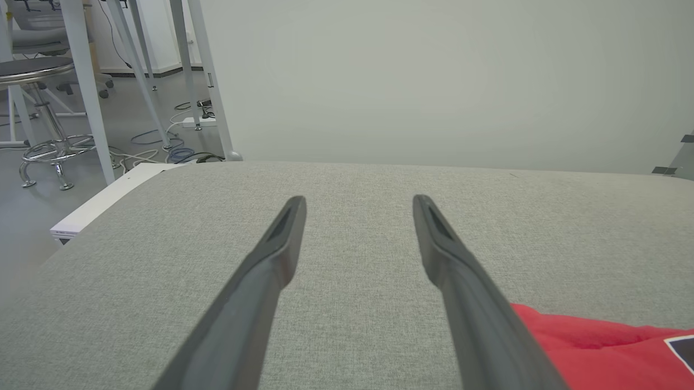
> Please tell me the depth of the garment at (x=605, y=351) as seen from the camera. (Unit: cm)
20.2
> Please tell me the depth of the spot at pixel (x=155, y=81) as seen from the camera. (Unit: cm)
247.8
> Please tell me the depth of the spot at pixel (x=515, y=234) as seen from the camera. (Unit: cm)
32.1
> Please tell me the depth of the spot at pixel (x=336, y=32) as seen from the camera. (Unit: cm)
55.8
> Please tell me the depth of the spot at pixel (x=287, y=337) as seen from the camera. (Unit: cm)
22.4
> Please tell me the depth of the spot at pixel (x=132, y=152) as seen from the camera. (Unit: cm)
133.1
